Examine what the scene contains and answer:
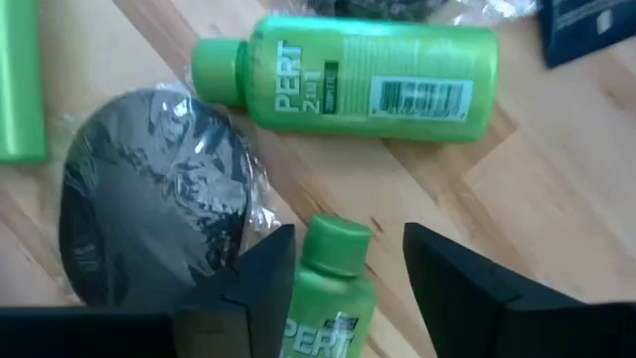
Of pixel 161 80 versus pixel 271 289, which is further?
pixel 161 80

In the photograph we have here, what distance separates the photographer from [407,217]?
0.422 ft

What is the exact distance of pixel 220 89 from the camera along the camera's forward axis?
112mm

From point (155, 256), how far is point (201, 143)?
0.158 ft

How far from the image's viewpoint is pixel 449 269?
75 mm

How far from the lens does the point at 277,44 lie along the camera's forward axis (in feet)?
0.342

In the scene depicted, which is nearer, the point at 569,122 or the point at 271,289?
the point at 271,289

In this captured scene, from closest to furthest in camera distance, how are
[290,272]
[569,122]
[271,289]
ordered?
[271,289] < [290,272] < [569,122]

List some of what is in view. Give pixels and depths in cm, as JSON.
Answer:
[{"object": "larger green bottle", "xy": [359, 74], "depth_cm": 10.3}, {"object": "small green bottle", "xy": [328, 288], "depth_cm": 10.6}]

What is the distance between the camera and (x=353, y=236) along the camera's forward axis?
11.0 cm

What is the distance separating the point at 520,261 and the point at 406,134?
70 millimetres

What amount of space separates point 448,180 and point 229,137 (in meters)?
0.088

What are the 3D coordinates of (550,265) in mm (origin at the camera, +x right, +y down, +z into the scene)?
(89, 34, 126)

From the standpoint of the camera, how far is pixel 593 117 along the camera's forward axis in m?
0.123

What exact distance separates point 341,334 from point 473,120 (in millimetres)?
83

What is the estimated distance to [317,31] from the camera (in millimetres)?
105

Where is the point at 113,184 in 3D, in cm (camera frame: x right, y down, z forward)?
(-8.3, 0.2, 12.6)

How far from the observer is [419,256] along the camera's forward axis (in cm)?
9.1
